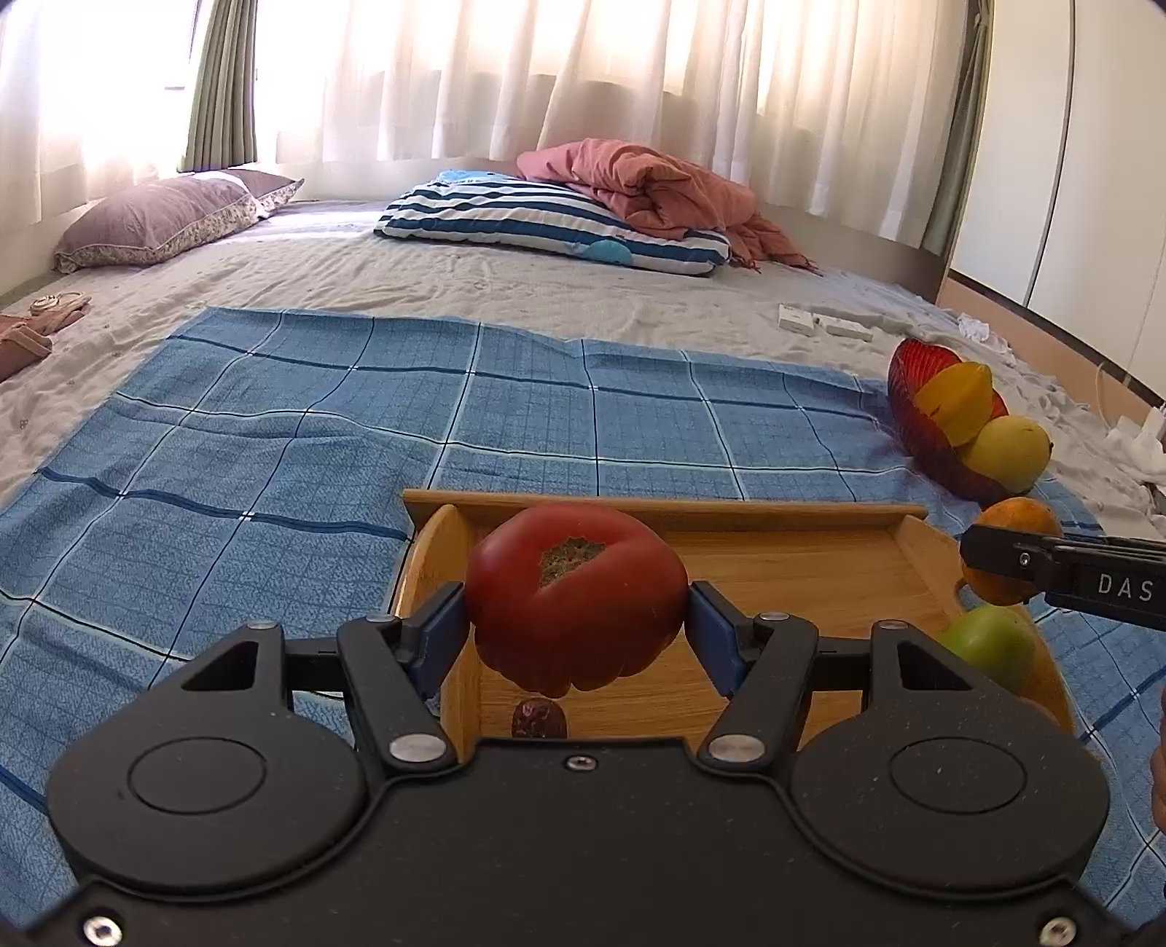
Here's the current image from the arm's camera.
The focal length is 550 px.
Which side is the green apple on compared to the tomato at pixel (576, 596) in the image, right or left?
right

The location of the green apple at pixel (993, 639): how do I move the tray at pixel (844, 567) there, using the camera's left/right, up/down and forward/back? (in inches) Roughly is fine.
right by 2, down by 1 and back by 4

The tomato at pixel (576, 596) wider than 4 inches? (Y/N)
N

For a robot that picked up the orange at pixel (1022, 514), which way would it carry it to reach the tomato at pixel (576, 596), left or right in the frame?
left

